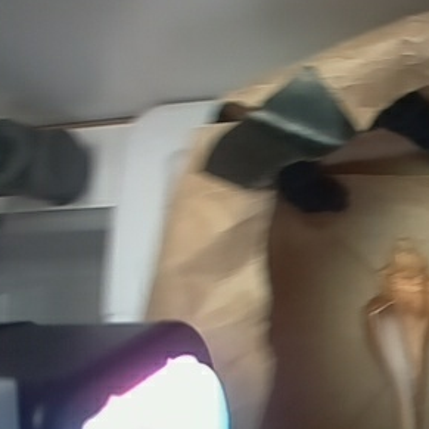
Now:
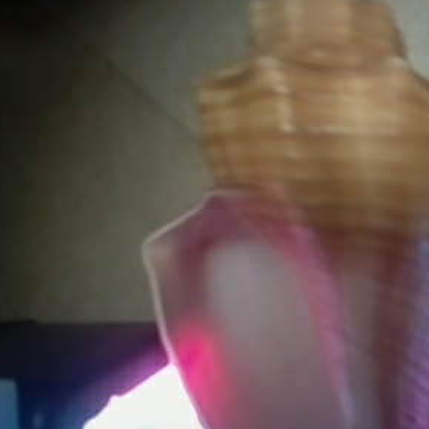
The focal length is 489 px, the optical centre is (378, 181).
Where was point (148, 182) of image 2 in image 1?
[354, 280]
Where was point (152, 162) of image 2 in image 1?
[356, 274]
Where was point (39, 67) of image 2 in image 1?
[317, 239]
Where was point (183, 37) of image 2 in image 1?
[367, 233]
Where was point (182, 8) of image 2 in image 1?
[366, 223]
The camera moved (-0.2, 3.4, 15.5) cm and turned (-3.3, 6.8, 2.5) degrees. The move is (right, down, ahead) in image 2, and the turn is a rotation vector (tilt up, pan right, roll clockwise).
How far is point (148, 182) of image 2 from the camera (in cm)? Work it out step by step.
Match in image 1: (354, 280)
Lens distortion: too large to triangulate
Depth by eye ≈ 7.1 cm
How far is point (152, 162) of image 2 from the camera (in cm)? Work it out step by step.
Match in image 1: (356, 274)
Lens distortion: small
With the camera's turn undone = (356, 274) rotated by (3.3, -6.8, -2.5) degrees = (301, 248)
Parallax in x = 301 − 152 = 149 px
Pixels from centre = 301 − 378 = -77 px
Depth = (focal length × move right − pixels from centre × move ahead) ÷ parallax = (489 × (-0.2) − (-77) × 15.5) ÷ 149 = (-97.8 − (-1193.5)) ÷ 149 = 1095.7 ÷ 149 = 7.4 cm
